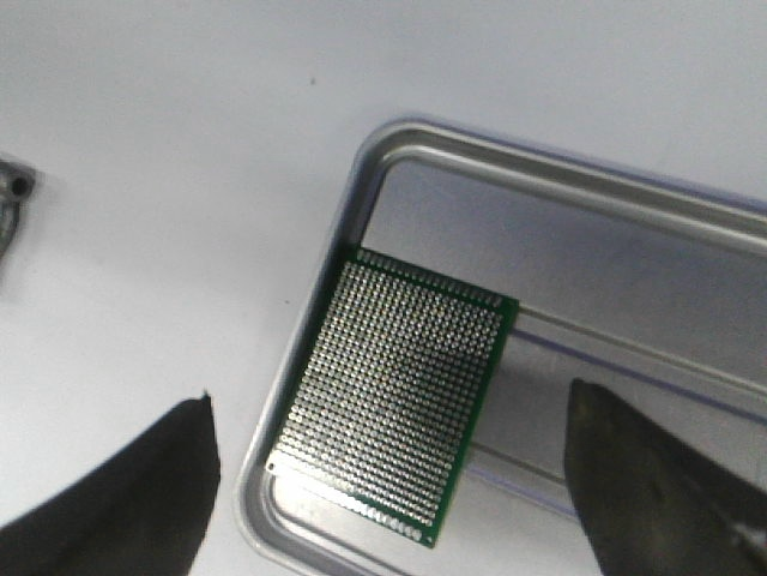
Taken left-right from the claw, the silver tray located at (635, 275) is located 76 mm to the right.
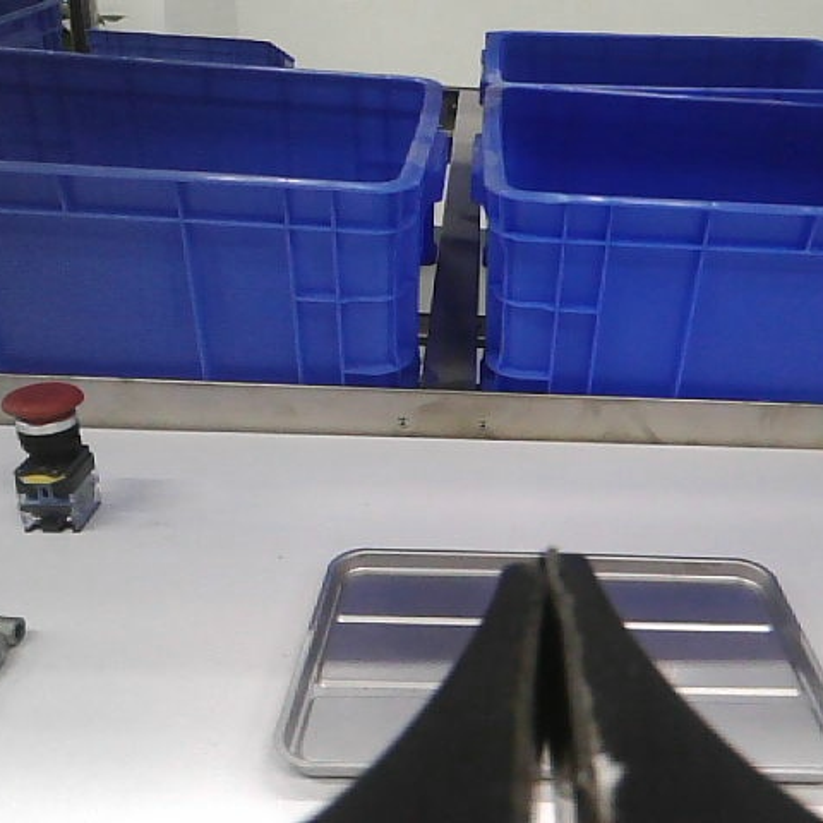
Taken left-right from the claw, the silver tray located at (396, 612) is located 72 mm to the left.
